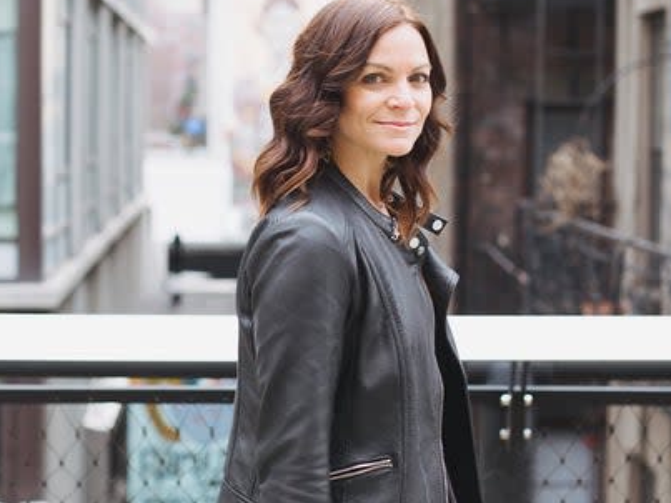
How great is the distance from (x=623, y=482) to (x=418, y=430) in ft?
32.3

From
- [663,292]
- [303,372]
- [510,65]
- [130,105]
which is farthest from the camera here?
[130,105]

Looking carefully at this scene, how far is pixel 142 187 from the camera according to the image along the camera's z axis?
28773mm

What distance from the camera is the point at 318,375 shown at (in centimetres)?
233

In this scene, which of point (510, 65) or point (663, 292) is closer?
point (663, 292)

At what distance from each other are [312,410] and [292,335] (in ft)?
0.38

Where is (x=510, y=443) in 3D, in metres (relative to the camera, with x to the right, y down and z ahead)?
(0.38, 0.42, 3.46)

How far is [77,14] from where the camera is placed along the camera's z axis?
1688cm

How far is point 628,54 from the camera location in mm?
15770

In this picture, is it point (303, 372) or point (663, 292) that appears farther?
point (663, 292)

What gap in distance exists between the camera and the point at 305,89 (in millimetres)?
2472

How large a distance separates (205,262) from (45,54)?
27.9 m

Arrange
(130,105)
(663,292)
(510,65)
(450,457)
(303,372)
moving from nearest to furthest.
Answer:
(303,372)
(450,457)
(663,292)
(510,65)
(130,105)

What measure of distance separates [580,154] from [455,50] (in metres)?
5.01

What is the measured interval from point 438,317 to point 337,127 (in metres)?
0.39

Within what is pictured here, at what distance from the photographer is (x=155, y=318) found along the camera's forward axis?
3545mm

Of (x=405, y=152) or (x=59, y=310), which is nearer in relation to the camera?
(x=405, y=152)

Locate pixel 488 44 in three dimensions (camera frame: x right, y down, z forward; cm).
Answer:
(199, -270, 2048)

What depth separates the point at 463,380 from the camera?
272cm

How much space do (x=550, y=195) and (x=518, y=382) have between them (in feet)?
44.4

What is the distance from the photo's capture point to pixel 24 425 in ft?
44.4

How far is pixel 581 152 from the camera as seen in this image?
16905 mm

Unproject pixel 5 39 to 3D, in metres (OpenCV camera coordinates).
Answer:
(-2.89, -1.86, 13.52)
